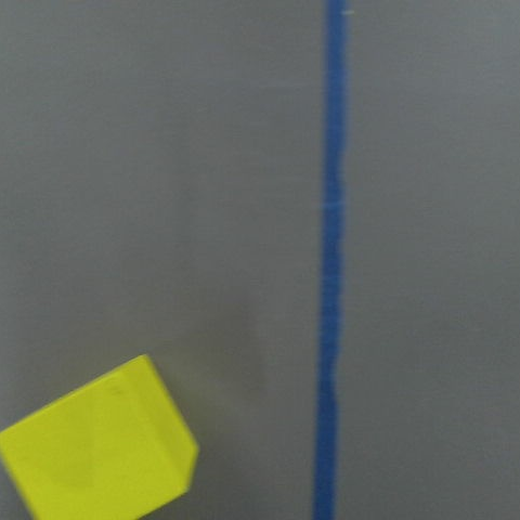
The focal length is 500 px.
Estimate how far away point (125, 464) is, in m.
0.173
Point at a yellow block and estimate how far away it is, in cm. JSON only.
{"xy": [108, 452], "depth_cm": 17.3}
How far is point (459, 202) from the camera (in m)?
0.235
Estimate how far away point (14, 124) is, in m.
0.229
